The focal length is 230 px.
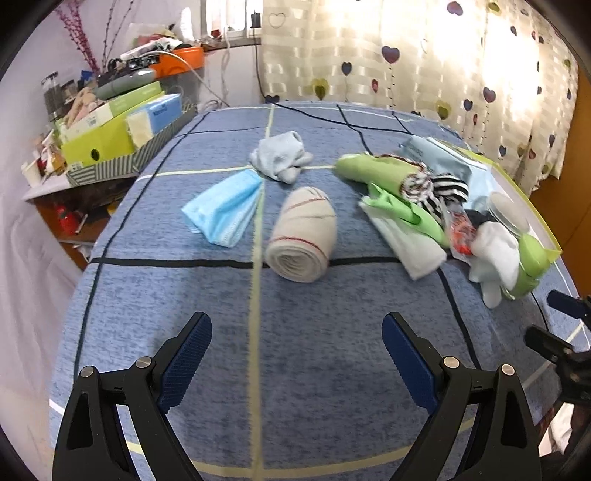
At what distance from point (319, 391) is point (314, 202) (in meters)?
0.135

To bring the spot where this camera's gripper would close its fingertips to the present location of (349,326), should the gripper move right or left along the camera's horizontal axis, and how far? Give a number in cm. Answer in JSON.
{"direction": "right", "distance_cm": 4.0}

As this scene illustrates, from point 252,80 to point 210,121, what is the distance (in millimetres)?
334

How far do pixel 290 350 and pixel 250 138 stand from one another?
1.125ft

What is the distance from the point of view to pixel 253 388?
12.3 centimetres

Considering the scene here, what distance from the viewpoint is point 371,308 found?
163mm

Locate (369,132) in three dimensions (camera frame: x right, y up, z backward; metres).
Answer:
(0.160, 0.253, -0.421)

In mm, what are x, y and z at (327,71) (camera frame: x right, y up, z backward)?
(93, 512, -497)

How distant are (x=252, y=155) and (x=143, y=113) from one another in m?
0.268

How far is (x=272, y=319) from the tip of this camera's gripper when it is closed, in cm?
3.2

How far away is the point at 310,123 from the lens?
414 mm

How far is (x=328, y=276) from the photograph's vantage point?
182 mm

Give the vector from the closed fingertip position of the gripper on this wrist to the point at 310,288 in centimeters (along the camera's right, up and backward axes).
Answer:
(1.2, 0.6, -4.4)

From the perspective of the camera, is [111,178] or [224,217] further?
[111,178]

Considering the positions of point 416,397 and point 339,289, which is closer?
point 416,397

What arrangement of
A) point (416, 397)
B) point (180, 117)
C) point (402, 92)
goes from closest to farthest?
point (416, 397) → point (180, 117) → point (402, 92)

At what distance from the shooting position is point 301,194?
0.596ft

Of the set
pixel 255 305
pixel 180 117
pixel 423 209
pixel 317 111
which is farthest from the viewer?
pixel 317 111

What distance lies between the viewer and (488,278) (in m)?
0.157

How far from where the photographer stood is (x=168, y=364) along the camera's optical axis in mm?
66

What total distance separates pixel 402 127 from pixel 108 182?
67.8 cm

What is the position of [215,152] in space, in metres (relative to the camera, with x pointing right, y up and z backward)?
(-0.123, 0.154, -0.317)

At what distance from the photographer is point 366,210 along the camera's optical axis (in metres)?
0.217

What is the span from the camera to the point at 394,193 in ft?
0.632

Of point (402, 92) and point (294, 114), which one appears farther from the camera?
point (402, 92)

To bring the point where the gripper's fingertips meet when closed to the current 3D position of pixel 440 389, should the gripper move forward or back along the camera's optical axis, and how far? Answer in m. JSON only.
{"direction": "back", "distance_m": 0.077}

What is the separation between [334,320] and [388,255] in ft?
0.274
